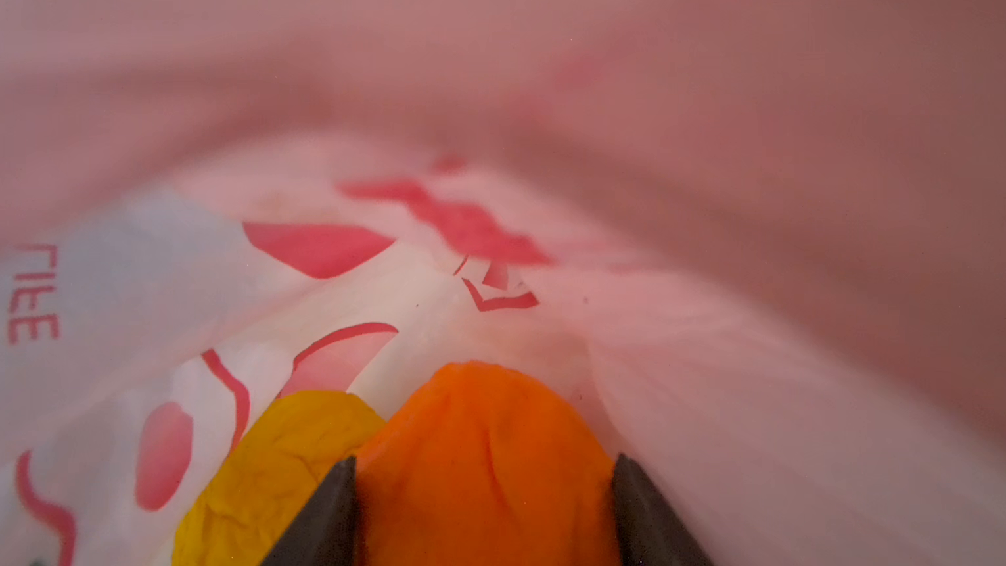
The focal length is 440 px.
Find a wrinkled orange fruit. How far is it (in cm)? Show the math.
Position in the image: (486, 533)
Opposite edges: (358, 496), (610, 496)
Span in pixels = 610 - 358 = 252 px
Physical span ≈ 4.7 cm
Distance = focal length · physical span / span in pixels = 440 · 4.7 / 252 = 8.2 cm
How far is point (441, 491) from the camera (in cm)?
7.8
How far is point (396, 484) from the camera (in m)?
0.080
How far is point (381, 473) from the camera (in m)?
0.082
